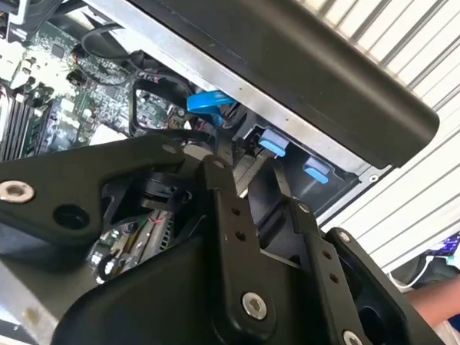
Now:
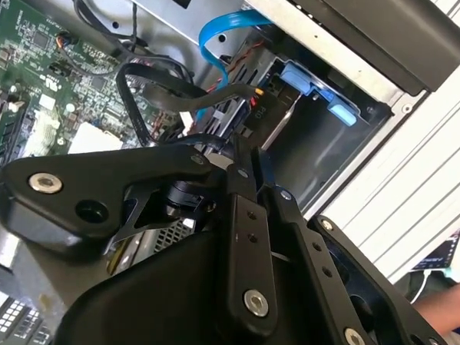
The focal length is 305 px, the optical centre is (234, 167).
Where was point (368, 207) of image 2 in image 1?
[367, 207]
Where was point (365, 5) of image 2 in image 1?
[333, 96]
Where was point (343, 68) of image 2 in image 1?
[313, 145]
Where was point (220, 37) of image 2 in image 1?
hidden
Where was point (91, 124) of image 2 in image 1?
[107, 126]
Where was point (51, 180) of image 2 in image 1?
on the gripper
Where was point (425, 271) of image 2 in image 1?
[427, 257]
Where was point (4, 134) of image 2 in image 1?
[32, 135]
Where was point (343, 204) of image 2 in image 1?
hidden
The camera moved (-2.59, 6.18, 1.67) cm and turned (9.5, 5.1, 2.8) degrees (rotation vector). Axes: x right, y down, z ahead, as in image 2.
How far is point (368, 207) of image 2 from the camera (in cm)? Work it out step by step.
Match in image 1: (367, 207)
Lens distortion: small
With the camera's turn undone = (367, 207) rotated by (-9.5, -5.1, -2.8) degrees = (343, 252)
Shift in y = 252 − 207 = 45 px
Pixels from centre = 252 − 167 = 85 px
Depth = (focal length × move down − pixels from centre × move ahead) ÷ shift = (305 × 6.18 − 85 × 1.67) ÷ 45 = (1884.9 − 141.95) ÷ 45 = 1742.95 ÷ 45 = 38.7 cm
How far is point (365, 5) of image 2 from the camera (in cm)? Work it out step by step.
Match in image 1: (333, 96)
Lens distortion: small
With the camera's turn undone = (333, 96) rotated by (-9.5, -5.1, -2.8) degrees = (299, 145)
Shift in y = 145 − 5 = 140 px
Pixels from centre = 145 − 167 = -22 px
Depth = (focal length × move down − pixels from centre × move ahead) ÷ shift = (305 × 6.18 − (-22) × 1.67) ÷ 140 = (1884.9 − (-36.74)) ÷ 140 = 1921.64 ÷ 140 = 13.7 cm
